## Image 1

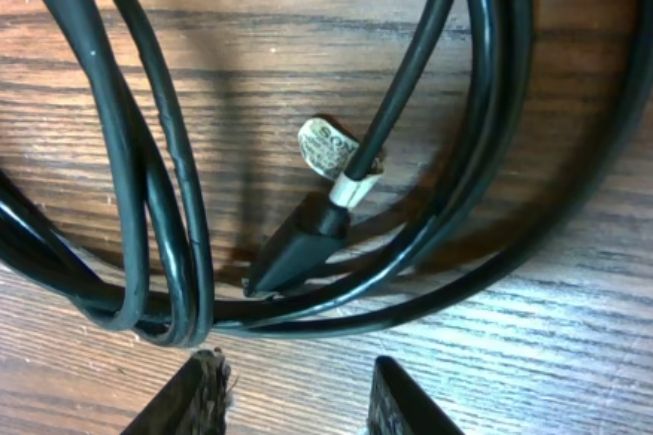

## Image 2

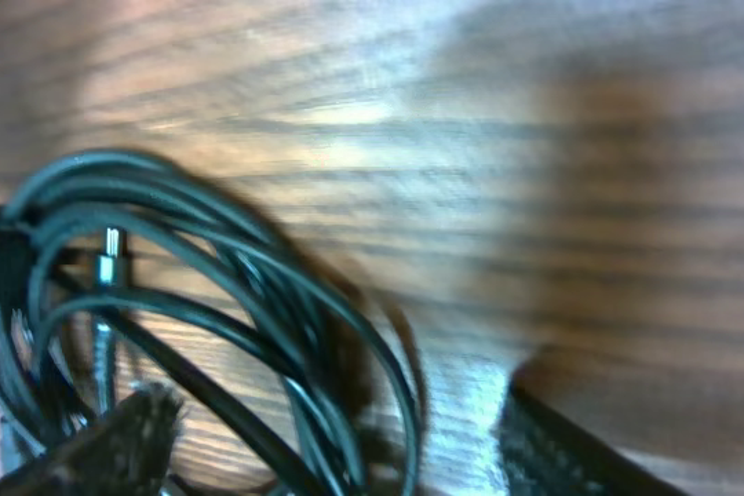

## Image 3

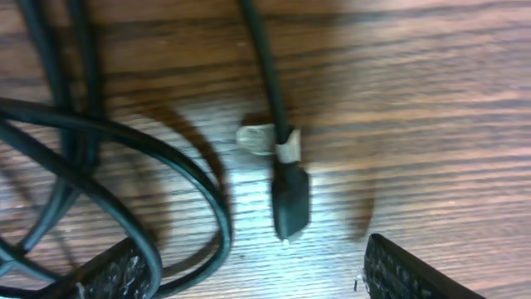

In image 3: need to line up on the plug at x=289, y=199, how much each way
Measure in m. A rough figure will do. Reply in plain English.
You point straight at the plug at x=289, y=199 after moving 0.01 meters to the right and 0.02 meters up.
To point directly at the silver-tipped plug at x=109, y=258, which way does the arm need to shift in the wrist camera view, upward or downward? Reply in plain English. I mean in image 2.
To line up on the silver-tipped plug at x=109, y=258, the camera view shows the gripper should go up.
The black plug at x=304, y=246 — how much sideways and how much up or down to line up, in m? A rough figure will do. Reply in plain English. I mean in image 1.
Depth aside, aligning with the black plug at x=304, y=246 needs a move of 0.00 meters to the right and 0.02 meters up.
